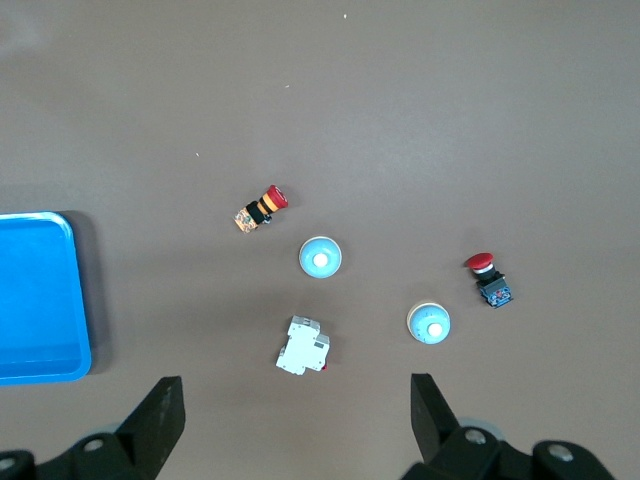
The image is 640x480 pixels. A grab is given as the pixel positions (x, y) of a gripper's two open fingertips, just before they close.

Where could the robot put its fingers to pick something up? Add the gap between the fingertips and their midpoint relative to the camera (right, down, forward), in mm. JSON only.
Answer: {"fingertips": [[250, 195], [275, 225]], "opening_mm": 58, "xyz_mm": [-88, -46, 578]}

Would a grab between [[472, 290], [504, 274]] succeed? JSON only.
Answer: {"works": true}

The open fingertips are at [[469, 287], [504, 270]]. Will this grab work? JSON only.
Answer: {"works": true}

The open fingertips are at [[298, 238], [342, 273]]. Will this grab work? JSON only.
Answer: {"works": true}

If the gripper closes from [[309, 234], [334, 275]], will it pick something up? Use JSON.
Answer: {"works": true}

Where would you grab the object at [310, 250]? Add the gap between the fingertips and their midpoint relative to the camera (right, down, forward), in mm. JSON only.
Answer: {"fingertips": [[293, 251], [346, 259]], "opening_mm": 80, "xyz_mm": [-3, 21, 584]}

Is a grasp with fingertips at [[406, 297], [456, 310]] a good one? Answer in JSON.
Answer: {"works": false, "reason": "slips"}

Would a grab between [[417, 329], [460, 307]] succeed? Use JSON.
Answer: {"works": false, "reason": "finger_hits_object"}

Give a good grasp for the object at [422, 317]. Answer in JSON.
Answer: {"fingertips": [[405, 335], [448, 304]]}

